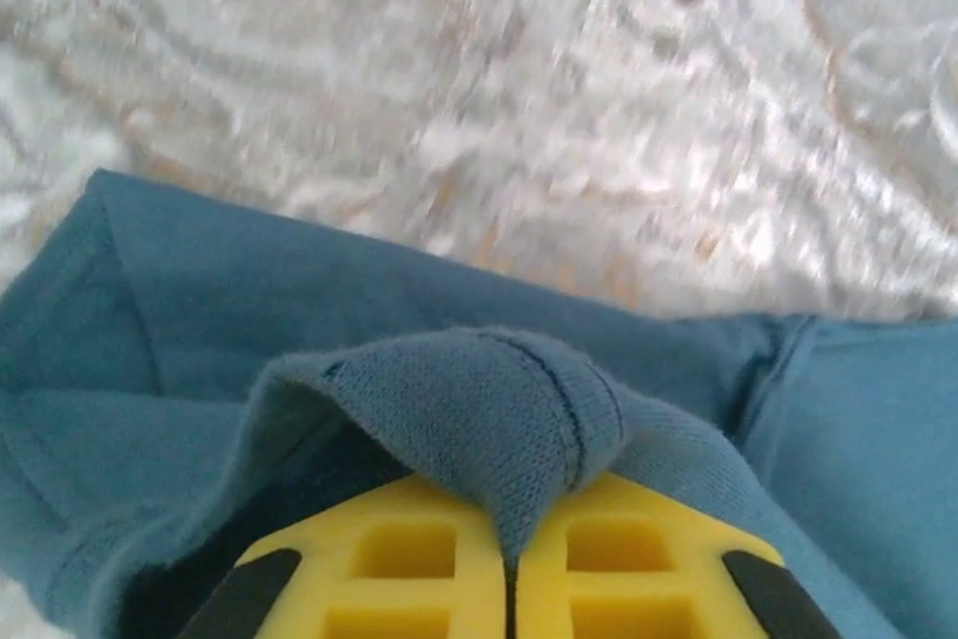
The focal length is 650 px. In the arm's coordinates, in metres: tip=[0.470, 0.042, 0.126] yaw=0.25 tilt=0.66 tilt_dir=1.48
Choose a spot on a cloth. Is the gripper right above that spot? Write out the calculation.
Cloth: at (201, 371)
Where the gripper would land: (422, 421)
Error right in the picture: about -0.059 m
Error up in the picture: about 0.015 m
Picture right, in the arm's axes = (cos(yaw), sin(yaw)) = (cos(0.25), sin(0.25)) = (0.969, 0.247)
Picture up, in the arm's axes = (-sin(yaw), cos(yaw)) = (-0.247, 0.969)
Move = error right * picture right + error up * picture up = -0.059 * (0.969, 0.247) + 0.015 * (-0.247, 0.969) = (-0.061, 0.000) m
Target = tip + move = (0.470, 0.042) + (-0.061, 0.000) = (0.409, 0.042) m
Length of the move = sqrt((-0.061)^2 + 0.000^2) = 0.061 m
Lined up (within 0.02 m)? 0.061 >= 0.02, so no
